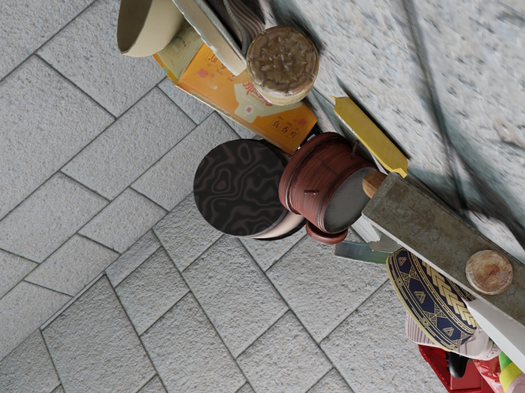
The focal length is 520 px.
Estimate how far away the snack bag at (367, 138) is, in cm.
47.0
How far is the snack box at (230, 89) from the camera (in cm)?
70.5
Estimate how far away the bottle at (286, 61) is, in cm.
49.5
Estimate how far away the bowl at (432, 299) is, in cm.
52.3
